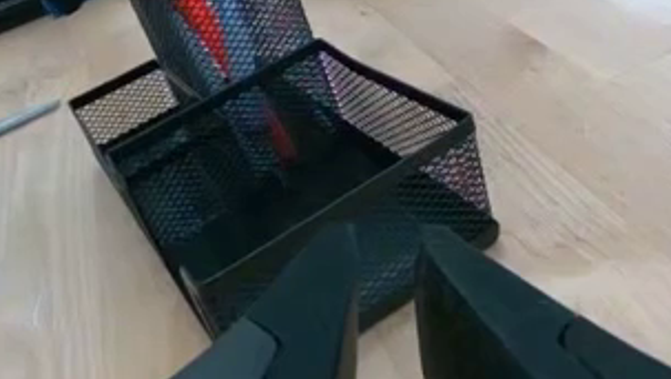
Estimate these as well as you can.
In the real scene, pixel [300, 331] and pixel [286, 180] are separated by twenty-five centimetres, point to point.
From where the picture was taken, pixel [160, 21] is about thirty-two centimetres away.
Checking pixel [18, 109] against pixel [286, 180], the farther from the camera turns out to be pixel [18, 109].
Pixel [282, 360] has a depth from the camera of seven centimetres.
